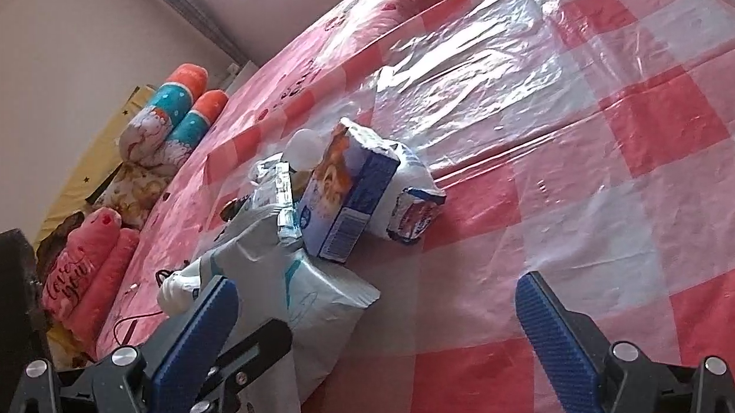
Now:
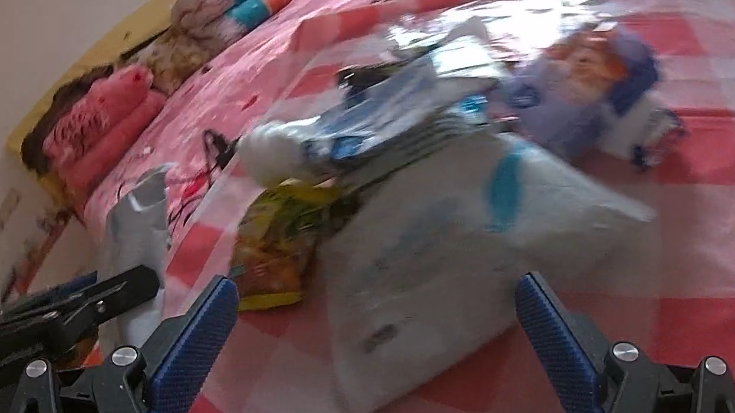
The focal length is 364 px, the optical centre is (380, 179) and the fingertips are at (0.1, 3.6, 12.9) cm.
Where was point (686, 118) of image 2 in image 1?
[462, 171]
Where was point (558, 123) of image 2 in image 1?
[319, 236]
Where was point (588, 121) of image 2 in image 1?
[337, 229]
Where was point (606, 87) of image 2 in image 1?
[340, 198]
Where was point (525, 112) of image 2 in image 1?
[305, 231]
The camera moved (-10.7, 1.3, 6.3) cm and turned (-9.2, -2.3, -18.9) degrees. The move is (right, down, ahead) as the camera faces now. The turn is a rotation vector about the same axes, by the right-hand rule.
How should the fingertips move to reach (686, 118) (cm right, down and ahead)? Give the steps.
In image 1: (462, 171)
Lens distortion: too large to triangulate
Estimated depth ≈ 14.3 cm
Right of the camera ≈ 16.6 cm
Down from the camera ≈ -3.3 cm
Offset = (right, down, depth) − fingertips = (16.6, -3.3, 14.3) − (0.1, 3.6, 12.9) = (16.5, -6.9, 1.4) cm
Would closing now pinch that exact spot? no
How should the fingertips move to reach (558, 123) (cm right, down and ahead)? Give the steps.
In image 1: (319, 236)
Lens distortion: too large to triangulate
Estimated depth ≈ 14.4 cm
Right of the camera ≈ 7.8 cm
Down from the camera ≈ -2.4 cm
Offset = (right, down, depth) − fingertips = (7.8, -2.4, 14.4) − (0.1, 3.6, 12.9) = (7.7, -6.0, 1.5) cm
Would closing now pinch that exact spot? no
